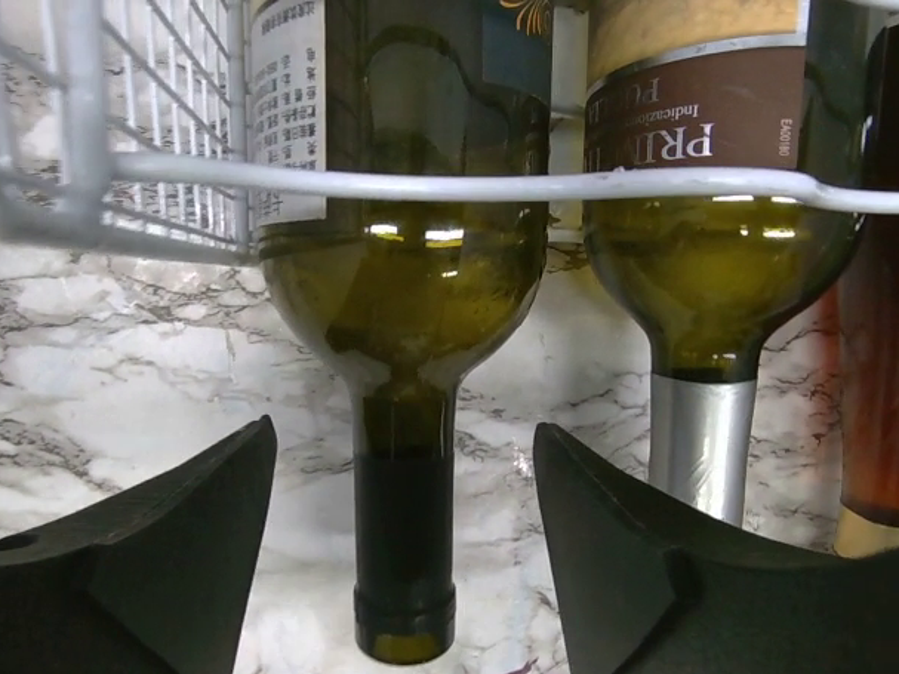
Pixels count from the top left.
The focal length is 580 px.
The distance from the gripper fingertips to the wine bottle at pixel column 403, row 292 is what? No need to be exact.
About 4 cm

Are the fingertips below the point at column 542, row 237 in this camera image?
Yes

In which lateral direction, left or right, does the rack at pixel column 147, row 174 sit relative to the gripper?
Left

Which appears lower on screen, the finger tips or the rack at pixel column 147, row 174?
The finger tips

